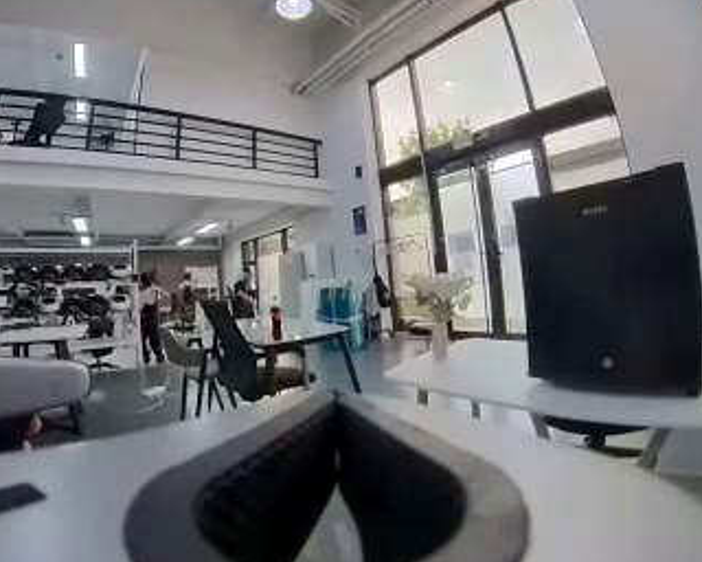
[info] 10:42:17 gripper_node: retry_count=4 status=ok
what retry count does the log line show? 4 retries
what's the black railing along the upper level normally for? it keeps people from falling off the edge.
What's the distance to the spot at (x=586, y=323) from the camera position, in metres? Estimated at 0.68 m.
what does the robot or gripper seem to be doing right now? nothing clear, gripper looks empty
Range to the spot at (x=358, y=260), in metres? Looks like 5.49 m.
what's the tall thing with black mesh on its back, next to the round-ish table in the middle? an office chair
